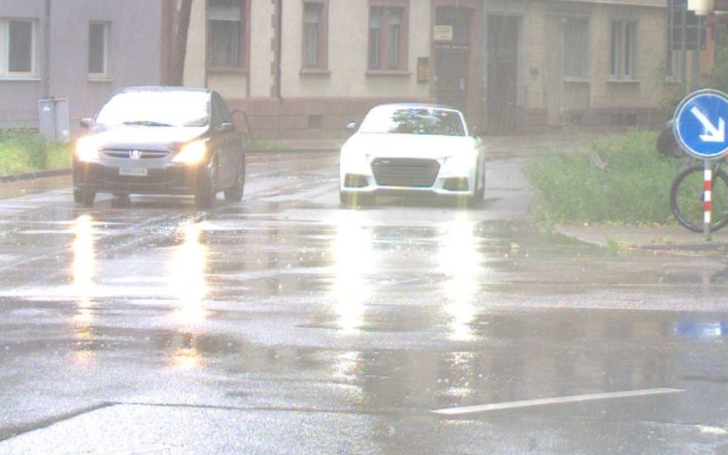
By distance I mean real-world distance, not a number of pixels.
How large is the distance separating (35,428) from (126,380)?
176 centimetres

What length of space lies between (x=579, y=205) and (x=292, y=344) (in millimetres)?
17737

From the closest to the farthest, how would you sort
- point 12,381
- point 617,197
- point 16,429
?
point 16,429
point 12,381
point 617,197

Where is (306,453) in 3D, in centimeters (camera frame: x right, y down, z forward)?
(-22, 87, 1111)

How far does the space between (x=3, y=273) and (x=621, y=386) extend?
9.20 m

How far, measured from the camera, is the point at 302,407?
12503 millimetres

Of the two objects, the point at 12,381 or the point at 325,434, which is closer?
the point at 325,434

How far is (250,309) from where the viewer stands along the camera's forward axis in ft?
57.4

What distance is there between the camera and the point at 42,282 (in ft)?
64.3

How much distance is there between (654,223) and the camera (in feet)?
106

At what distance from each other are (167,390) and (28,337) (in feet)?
8.77

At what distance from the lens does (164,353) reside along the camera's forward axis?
14.4m

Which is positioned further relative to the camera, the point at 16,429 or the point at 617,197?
the point at 617,197

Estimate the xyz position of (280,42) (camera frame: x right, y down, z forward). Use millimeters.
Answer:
(-2240, -4893, 76219)

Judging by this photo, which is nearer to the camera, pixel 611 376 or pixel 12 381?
pixel 12 381

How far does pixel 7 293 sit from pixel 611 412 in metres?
10.6

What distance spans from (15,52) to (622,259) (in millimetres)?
41241

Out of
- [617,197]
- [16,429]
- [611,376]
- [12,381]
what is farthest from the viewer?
[617,197]

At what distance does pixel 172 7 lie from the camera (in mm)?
72271

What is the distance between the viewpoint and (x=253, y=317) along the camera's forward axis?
16.2 metres

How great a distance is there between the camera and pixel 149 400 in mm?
12608

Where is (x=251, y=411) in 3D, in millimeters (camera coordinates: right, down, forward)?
(-488, 790, 12433)

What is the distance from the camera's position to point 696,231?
90.9 feet
